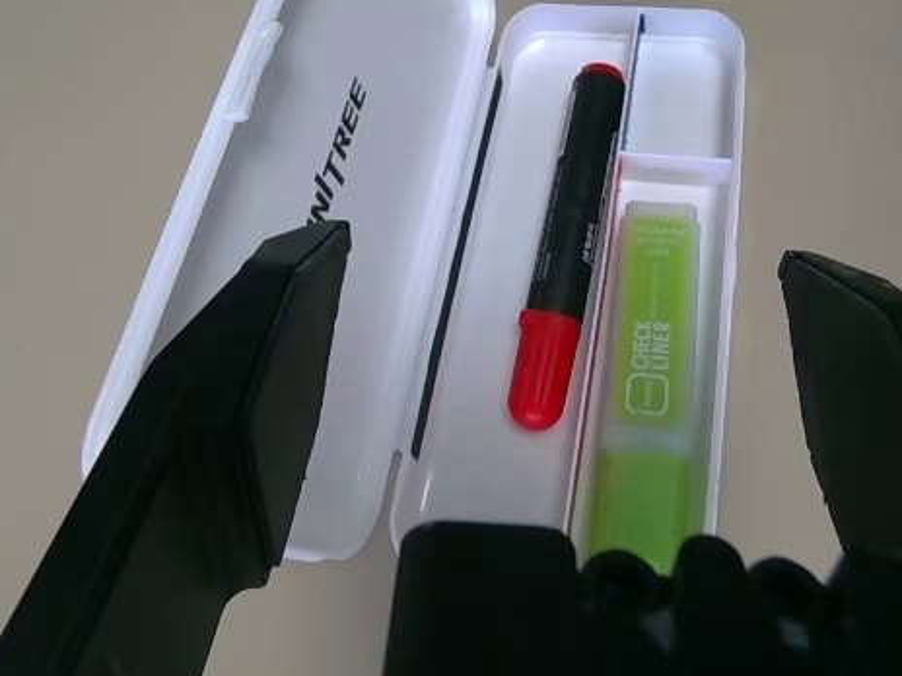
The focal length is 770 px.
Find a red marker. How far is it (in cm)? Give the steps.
Pixel: (560, 253)
Edges: (541, 242), (594, 252)
Apparent size = sqrt((594 - 541)^2 + (252 - 242)^2) = 54 px
Physical size ≈ 1.7 cm
Distance from the camera = focal length * physical size / apparent size = 770 * 1.7 / 54 = 24.2 cm
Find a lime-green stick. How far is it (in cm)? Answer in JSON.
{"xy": [650, 385], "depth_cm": 21.7}
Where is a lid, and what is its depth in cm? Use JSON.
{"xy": [292, 193], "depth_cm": 20.0}
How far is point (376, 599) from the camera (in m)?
0.214
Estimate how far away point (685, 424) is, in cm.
21.2
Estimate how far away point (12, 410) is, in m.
0.259
